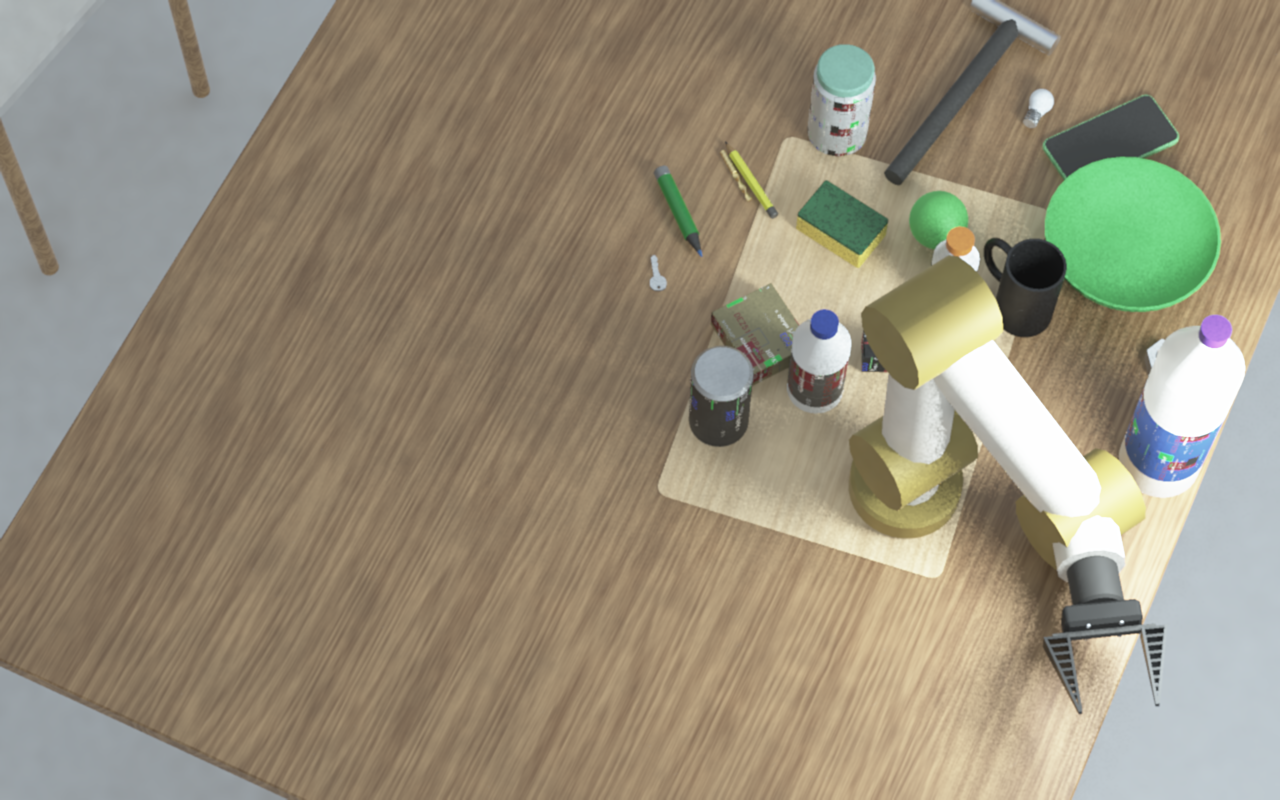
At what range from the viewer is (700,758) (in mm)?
2724

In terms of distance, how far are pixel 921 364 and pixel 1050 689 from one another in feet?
1.515

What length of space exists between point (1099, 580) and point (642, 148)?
0.753m

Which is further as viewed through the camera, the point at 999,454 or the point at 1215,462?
the point at 1215,462

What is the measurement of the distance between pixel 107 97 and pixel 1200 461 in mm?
2032

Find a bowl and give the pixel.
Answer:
(1133, 234)

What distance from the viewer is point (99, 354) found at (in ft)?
12.909

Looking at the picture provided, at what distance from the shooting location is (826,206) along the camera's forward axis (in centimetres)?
297.4

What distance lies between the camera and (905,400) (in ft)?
8.574

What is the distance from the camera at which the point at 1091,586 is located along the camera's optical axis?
2702 mm

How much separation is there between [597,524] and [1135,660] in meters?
1.186

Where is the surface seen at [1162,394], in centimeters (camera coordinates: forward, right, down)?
(267.7, 53.2, -0.6)

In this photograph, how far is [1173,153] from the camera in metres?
3.050

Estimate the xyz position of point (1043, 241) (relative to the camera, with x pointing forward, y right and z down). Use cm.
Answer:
(287.3, 44.1, -17.3)

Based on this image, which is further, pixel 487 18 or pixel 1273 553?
pixel 1273 553

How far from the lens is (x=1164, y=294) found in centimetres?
295.1

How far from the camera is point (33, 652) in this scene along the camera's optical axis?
2.771m

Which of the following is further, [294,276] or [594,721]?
[294,276]
